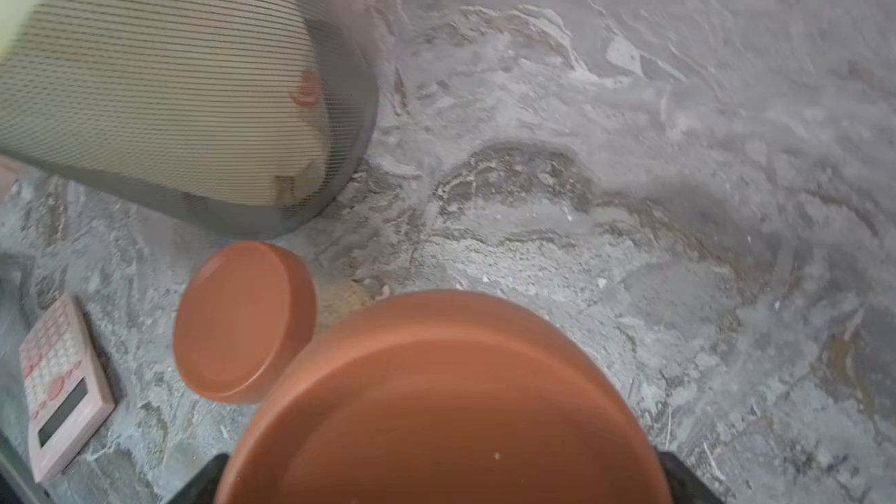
Where along the depth axis is the terracotta-orange lid at 442,496, counting from the camera?
Answer: 3.1 in
If I wanted my jaws lined up with the terracotta lid at 242,318, how far would I slide sideways?
Answer: left by 4.4 in
What's the forward offset of the terracotta lid at 242,318 from the fingertips along the tool axis?
Answer: 5.4 in
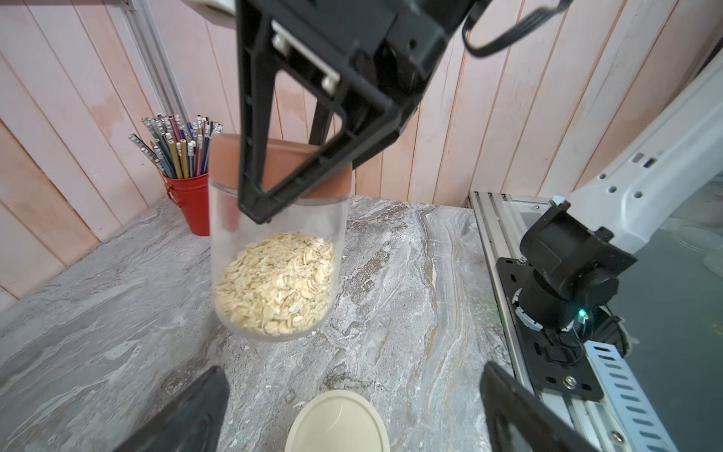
Where along the depth axis is the oatmeal at 278,285, counting from the camera?
Answer: 5.7 in
If I wanted my jaws lined up with the oatmeal at 278,285, how far would I slide sideways?
Answer: left by 1.7 in
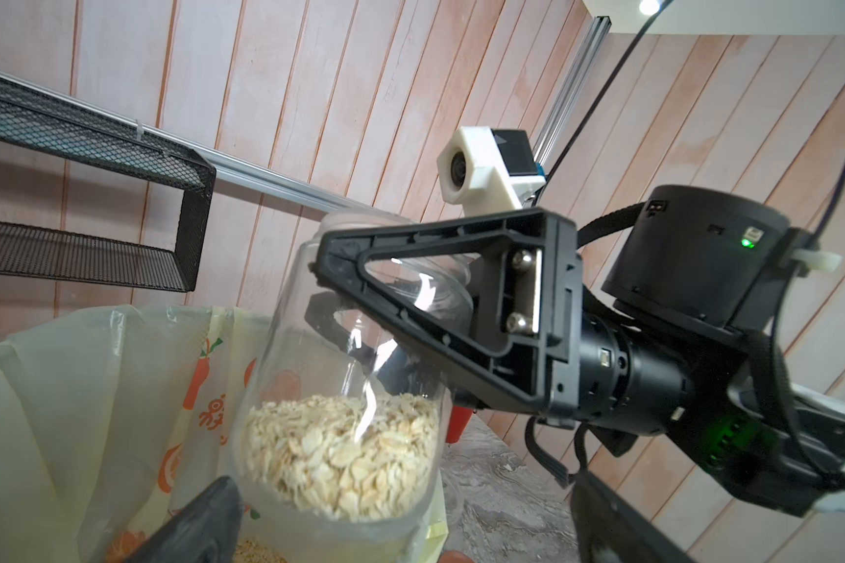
Where along the depth axis is the liner at 73,381, counting from the camera?
Answer: 8.5 in
If I wanted my jaws lined up with the liner at 73,381, how far would I slide sideways?
Answer: left by 8.6 in
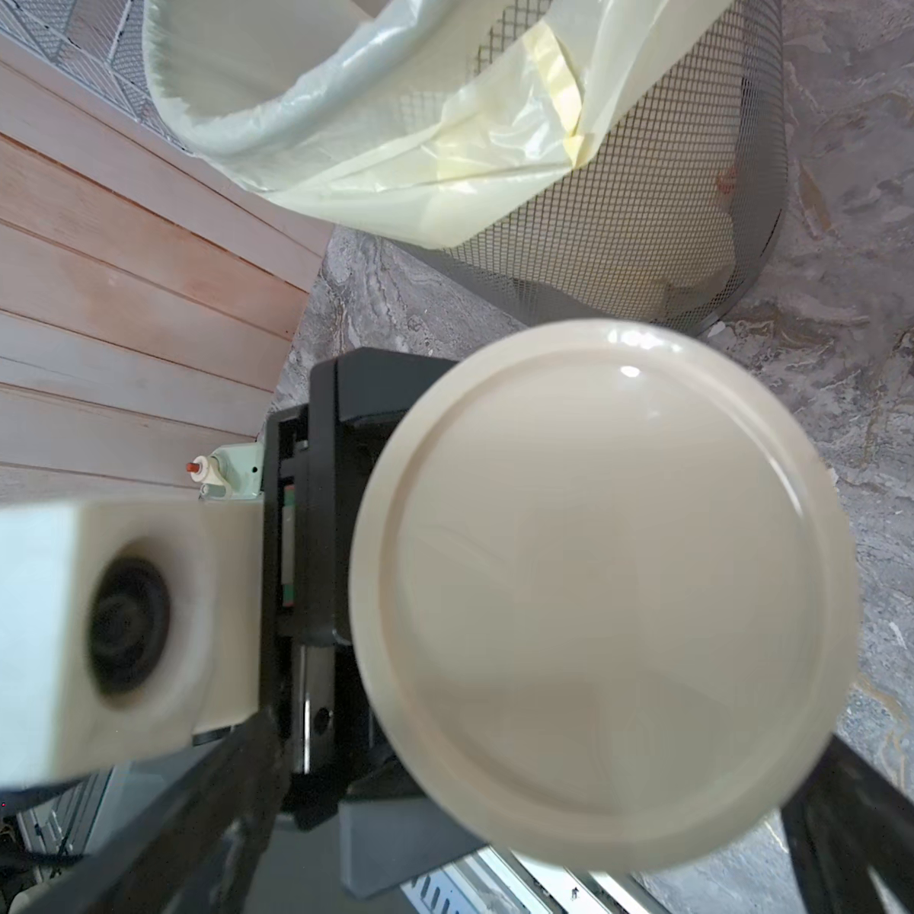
Where along the depth axis is the cream orange-print liner at 662,238, counting from the camera?
Answer: 11.1 in
If I wanted my jaws lined up with the cream orange-print liner at 662,238, how far would I slide sideways?
Answer: right by 2.7 in
